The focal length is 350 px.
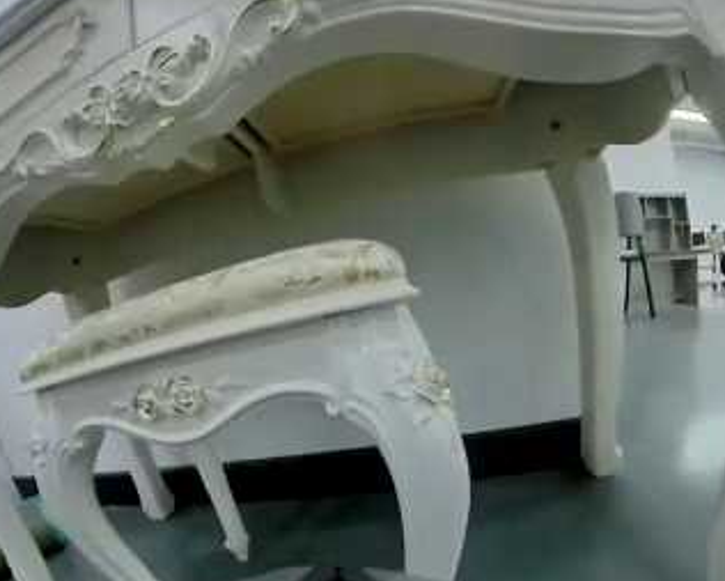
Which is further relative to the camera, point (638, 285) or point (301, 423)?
point (638, 285)

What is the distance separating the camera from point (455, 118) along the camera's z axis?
0.50 meters

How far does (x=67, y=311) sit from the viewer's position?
559 millimetres

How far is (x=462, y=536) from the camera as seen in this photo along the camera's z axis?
0.566 feet

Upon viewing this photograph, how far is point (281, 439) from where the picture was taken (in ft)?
2.07

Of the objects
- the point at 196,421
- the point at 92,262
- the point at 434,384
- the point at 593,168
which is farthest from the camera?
the point at 92,262

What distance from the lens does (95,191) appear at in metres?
0.43

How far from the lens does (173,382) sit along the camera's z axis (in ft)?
0.68

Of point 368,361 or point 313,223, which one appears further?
point 313,223

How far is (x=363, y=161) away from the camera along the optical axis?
51.4cm

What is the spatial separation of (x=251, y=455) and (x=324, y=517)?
0.680ft

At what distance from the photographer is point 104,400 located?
217 mm

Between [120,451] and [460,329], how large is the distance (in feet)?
2.69

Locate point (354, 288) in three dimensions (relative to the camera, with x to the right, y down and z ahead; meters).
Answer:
(-0.004, -0.001, 0.192)

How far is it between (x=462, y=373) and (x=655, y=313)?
222.2 centimetres

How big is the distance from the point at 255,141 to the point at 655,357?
1.47 m

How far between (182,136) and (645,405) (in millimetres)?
1060

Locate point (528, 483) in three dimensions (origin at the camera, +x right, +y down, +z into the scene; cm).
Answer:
(31.3, 33.1, 53.8)

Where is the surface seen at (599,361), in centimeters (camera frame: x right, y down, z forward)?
(36.6, 8.9, 48.0)

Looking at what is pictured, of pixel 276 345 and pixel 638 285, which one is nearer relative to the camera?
pixel 276 345

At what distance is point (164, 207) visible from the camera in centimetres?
53.6

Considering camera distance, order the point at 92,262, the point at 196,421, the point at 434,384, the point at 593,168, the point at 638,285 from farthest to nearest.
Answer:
the point at 638,285 → the point at 92,262 → the point at 593,168 → the point at 196,421 → the point at 434,384

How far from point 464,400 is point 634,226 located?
6.952ft
